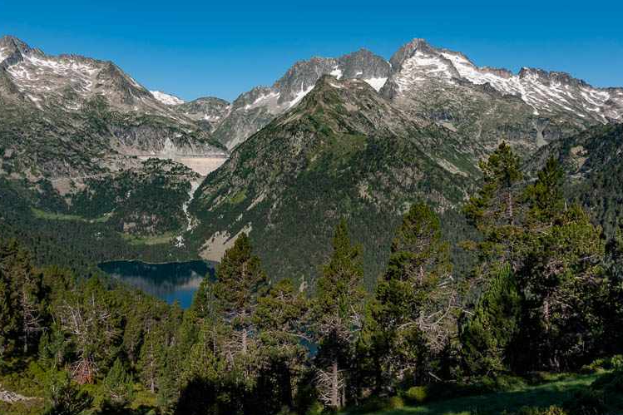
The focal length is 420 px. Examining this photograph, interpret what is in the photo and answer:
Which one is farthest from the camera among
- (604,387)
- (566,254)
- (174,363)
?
(174,363)

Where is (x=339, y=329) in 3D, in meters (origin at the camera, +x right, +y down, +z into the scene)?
(3.21, 14.10, 48.71)

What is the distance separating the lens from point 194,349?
5790 cm

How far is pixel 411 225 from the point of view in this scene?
48350 mm

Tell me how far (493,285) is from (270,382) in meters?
27.7

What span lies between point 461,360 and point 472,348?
4.33 meters

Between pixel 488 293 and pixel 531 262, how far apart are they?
610 cm

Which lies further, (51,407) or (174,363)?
(174,363)

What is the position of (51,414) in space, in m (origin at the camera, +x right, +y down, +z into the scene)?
(-35.43, 28.24, 56.65)

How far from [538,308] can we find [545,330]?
253 cm

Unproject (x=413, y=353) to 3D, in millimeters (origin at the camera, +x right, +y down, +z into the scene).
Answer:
(10523, 15028, 43937)

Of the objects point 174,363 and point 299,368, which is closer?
point 299,368

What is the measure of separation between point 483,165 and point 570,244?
39.3 ft

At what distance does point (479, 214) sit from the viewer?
150 feet

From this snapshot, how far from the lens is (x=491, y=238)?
45.1 m

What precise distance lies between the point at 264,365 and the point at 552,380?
3003 cm

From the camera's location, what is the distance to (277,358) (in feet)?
164

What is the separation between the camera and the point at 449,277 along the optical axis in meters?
48.3

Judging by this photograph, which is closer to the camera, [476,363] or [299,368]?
[476,363]

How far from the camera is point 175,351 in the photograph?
79.5 m

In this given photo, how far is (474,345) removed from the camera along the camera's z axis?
142ft

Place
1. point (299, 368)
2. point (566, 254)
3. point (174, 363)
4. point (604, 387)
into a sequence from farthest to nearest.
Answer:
point (174, 363) → point (299, 368) → point (566, 254) → point (604, 387)

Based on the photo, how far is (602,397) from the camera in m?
19.9
